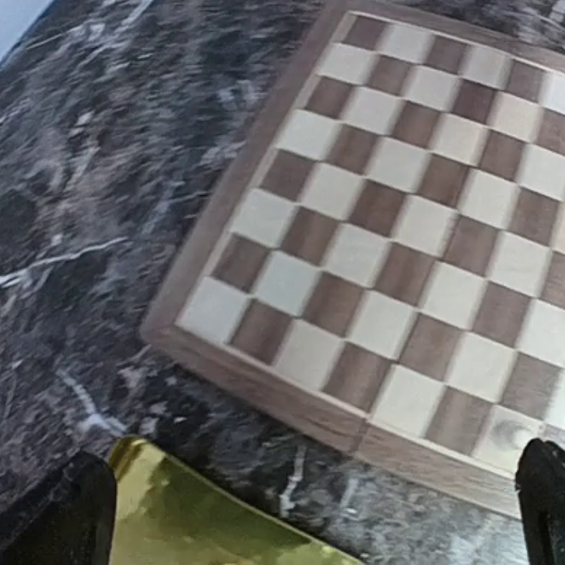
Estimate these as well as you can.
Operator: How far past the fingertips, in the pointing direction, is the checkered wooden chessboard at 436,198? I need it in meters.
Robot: Around 0.200 m forward.
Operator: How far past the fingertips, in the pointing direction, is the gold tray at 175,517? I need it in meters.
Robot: Around 0.100 m forward.
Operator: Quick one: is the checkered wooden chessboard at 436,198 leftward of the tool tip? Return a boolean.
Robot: False
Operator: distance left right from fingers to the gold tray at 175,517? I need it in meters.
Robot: Best guess: 0.082 m left.
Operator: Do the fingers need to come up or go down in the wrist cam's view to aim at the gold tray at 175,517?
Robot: Down, as the camera sees it.
